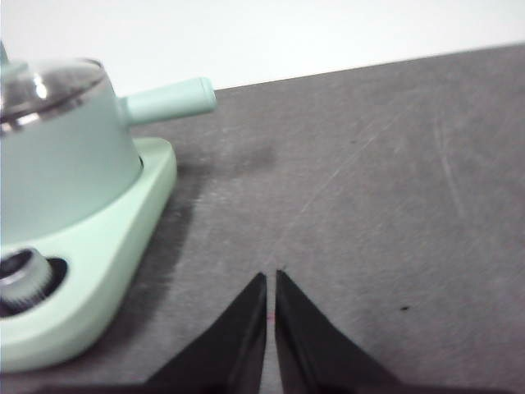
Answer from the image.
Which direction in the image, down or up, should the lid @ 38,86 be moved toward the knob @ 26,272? down
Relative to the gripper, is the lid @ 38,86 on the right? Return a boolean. false
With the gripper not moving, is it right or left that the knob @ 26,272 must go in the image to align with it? right
